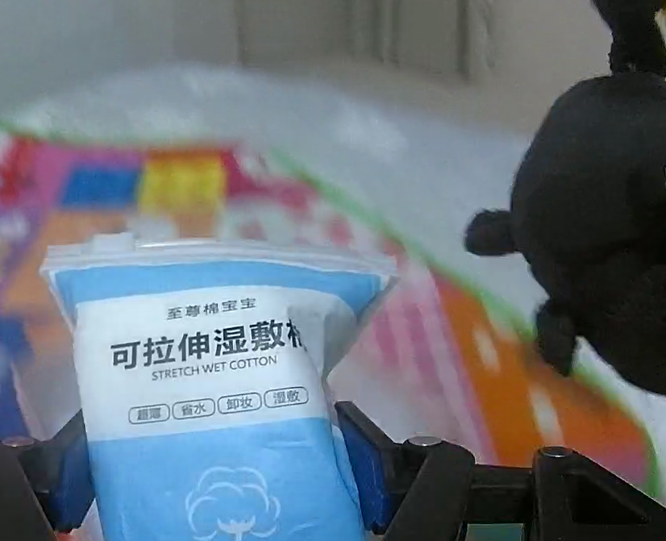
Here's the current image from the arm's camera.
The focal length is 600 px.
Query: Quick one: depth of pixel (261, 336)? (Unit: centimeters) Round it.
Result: 13 centimeters
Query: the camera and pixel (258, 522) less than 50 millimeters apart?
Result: no
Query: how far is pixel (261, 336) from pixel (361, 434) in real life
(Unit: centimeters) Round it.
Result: 3 centimeters
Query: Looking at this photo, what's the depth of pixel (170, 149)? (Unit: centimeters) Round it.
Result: 76 centimeters
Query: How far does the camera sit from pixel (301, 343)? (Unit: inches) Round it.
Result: 5 inches
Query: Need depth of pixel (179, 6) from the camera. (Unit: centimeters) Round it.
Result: 134 centimeters
